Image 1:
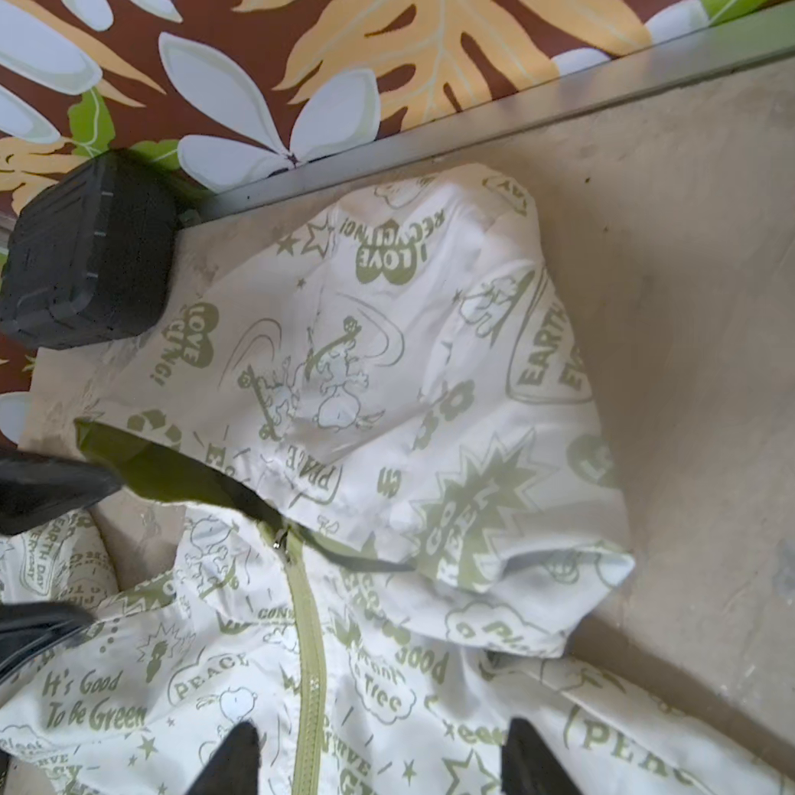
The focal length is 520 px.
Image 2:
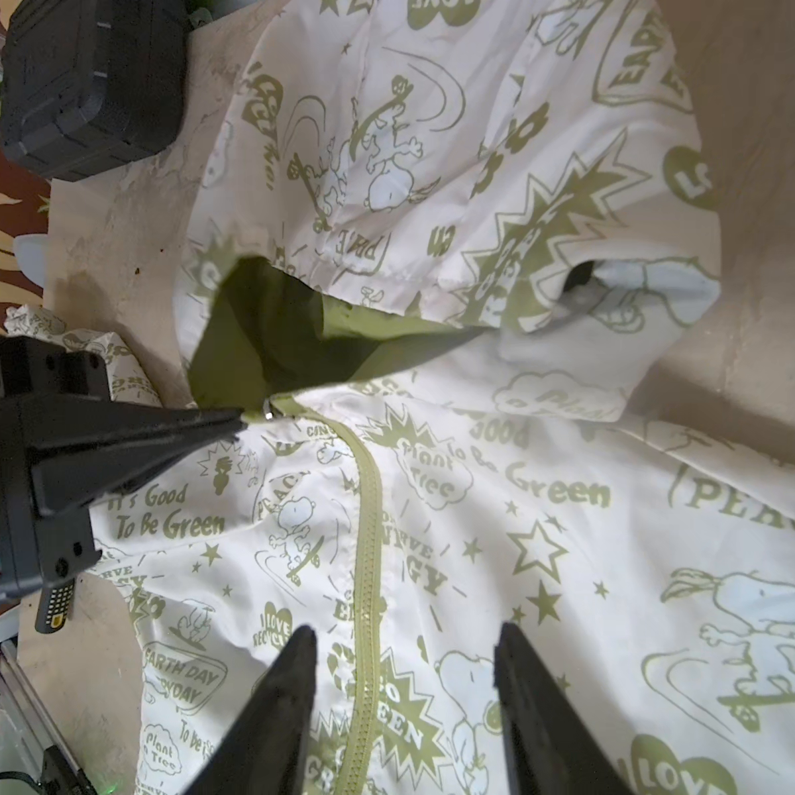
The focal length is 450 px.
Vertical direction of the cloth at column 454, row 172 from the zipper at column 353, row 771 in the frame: up
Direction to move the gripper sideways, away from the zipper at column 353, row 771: right.
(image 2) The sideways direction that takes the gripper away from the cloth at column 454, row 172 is left.
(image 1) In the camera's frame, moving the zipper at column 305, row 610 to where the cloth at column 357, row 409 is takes 1.2 inches to the right, 4.0 inches up and 0.9 inches back.
